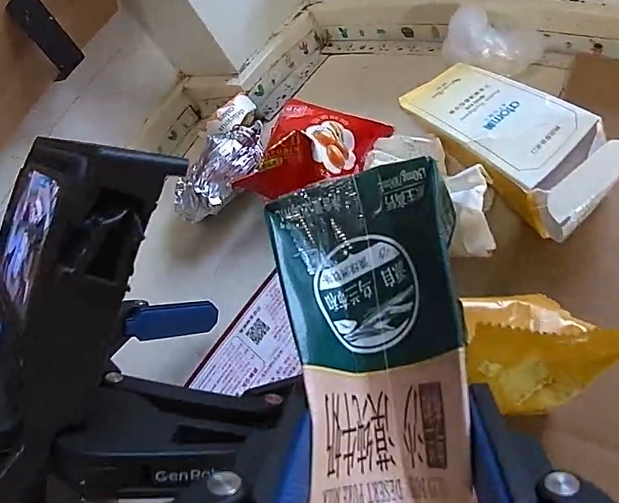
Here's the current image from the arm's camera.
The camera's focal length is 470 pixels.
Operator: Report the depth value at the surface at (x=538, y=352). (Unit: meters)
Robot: 0.134 m or so.
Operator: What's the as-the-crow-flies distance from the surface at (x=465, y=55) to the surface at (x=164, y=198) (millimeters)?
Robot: Just about 272 mm.
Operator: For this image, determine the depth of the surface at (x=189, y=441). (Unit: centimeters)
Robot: Approximately 14.5 cm.
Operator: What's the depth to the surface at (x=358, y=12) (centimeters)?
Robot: Maybe 36.4 cm.
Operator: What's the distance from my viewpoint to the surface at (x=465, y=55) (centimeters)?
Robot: The surface at (x=465, y=55) sits about 26.6 cm away.
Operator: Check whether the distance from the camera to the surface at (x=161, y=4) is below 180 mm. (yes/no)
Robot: No
